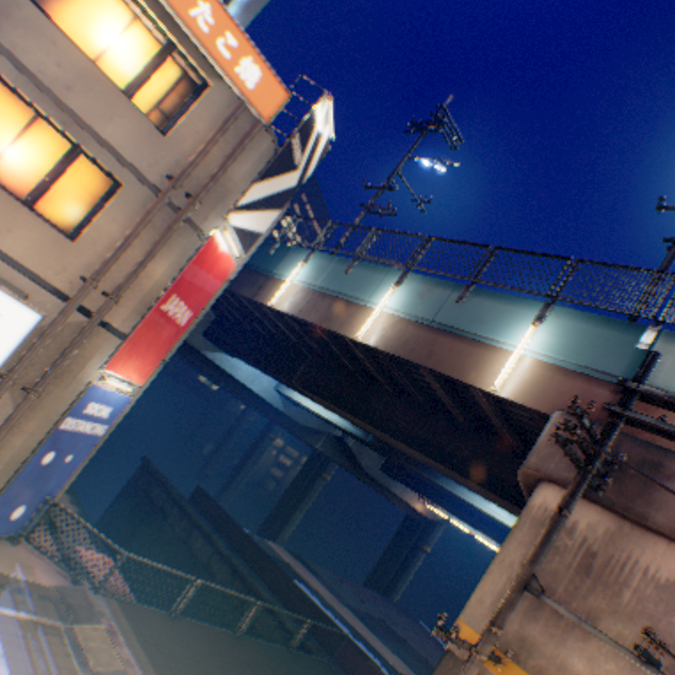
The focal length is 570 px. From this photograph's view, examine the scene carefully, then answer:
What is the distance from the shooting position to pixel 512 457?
588 inches

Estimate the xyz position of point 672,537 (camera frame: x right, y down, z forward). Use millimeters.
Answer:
(5005, 2992, 7749)

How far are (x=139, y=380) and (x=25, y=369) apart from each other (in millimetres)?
3802

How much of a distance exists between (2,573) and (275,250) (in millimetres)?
13678

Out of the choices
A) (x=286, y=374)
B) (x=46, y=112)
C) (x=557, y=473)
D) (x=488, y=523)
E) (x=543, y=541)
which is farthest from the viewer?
(x=488, y=523)

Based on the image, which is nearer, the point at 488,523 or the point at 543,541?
the point at 543,541

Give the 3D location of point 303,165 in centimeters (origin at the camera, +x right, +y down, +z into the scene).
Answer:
(-85, -487, 1697)

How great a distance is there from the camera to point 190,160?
13.3m

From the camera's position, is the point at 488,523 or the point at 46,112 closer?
the point at 46,112

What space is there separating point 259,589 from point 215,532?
478 cm

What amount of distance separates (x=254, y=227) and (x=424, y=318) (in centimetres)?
545

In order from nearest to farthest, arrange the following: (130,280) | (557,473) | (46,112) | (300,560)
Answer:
(557,473) < (46,112) < (130,280) < (300,560)

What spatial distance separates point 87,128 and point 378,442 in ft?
57.5

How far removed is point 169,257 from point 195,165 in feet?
7.06

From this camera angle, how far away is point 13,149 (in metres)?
12.2

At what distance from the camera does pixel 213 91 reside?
13.5m

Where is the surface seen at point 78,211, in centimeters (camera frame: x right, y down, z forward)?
(-542, -261, 1306)

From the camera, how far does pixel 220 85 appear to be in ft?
44.5

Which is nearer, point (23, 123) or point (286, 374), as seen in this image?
point (23, 123)

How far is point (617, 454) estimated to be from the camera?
354 inches

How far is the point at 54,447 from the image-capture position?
14.0 m

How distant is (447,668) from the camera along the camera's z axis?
347 inches

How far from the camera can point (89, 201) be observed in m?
13.1
